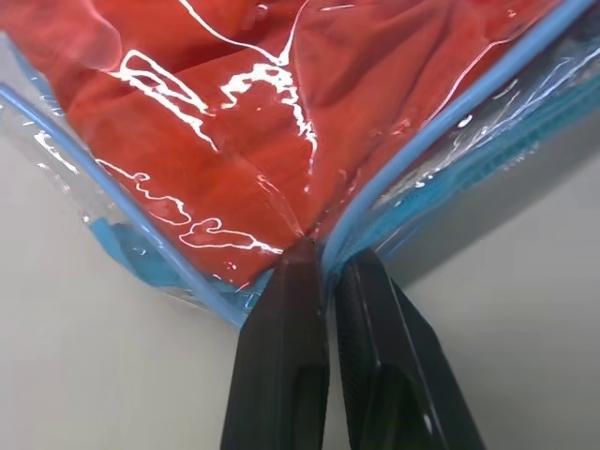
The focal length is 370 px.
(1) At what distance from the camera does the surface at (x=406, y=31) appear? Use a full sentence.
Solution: The distance from the camera to the surface at (x=406, y=31) is 91mm.
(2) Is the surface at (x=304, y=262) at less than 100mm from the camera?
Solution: Yes
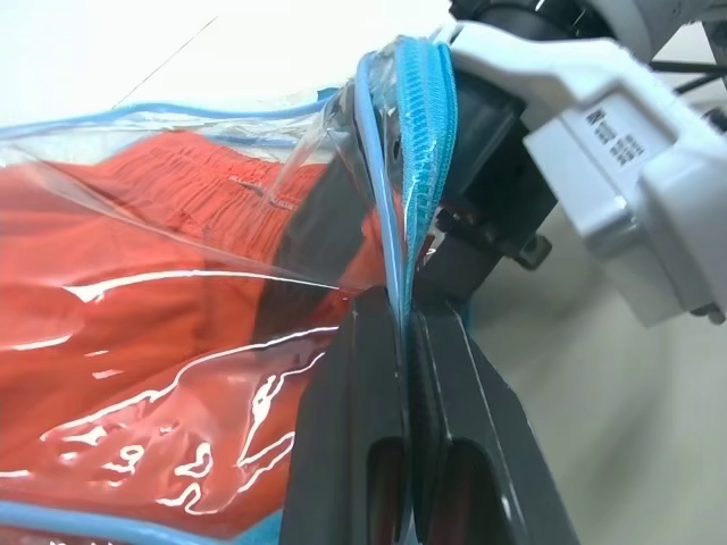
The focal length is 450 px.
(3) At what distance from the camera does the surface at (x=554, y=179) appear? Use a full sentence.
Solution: The distance from the camera to the surface at (x=554, y=179) is 100mm.
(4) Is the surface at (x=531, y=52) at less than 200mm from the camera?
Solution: Yes
